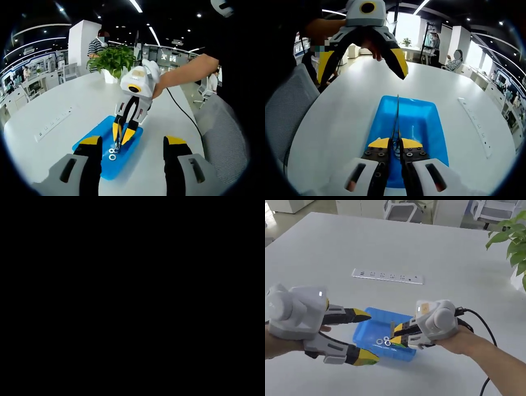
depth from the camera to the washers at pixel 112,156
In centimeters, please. 18.8cm.
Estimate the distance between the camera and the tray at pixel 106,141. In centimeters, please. 23.5cm.
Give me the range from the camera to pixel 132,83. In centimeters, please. 16.2cm.
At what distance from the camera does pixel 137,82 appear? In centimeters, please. 15.9cm.
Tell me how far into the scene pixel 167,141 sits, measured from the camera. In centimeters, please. 8.9cm.
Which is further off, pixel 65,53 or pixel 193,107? Pixel 65,53.
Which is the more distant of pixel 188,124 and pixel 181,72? Pixel 188,124.
